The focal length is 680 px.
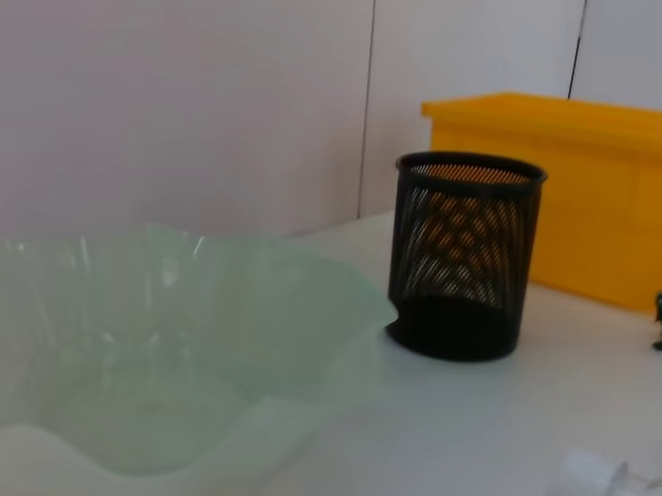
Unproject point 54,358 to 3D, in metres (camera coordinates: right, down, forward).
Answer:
(-0.137, 0.055, 0.341)

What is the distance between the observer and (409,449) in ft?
0.984

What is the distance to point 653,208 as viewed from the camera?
0.428 m

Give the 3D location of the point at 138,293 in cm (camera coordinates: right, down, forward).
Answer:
(-10.8, 2.6, 38.3)

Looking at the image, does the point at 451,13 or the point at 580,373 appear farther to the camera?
the point at 451,13

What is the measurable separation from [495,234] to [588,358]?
0.330 feet

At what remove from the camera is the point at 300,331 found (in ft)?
1.202

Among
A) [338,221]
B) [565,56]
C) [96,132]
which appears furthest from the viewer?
[565,56]

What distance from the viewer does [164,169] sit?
459mm

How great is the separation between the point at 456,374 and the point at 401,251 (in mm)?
73

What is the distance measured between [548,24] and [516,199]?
1.728ft

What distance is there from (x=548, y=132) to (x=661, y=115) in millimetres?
137

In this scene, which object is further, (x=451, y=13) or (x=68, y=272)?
(x=451, y=13)

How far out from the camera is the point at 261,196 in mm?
531

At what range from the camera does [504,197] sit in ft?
1.144

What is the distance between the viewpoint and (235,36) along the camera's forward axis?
1.559 feet

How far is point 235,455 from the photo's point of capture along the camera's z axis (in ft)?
0.905

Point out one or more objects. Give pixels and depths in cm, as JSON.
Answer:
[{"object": "pen holder", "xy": [465, 253], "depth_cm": 36.0}, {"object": "fruit plate", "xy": [319, 309], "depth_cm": 36.3}, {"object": "trash can", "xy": [459, 309], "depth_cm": 36.9}]
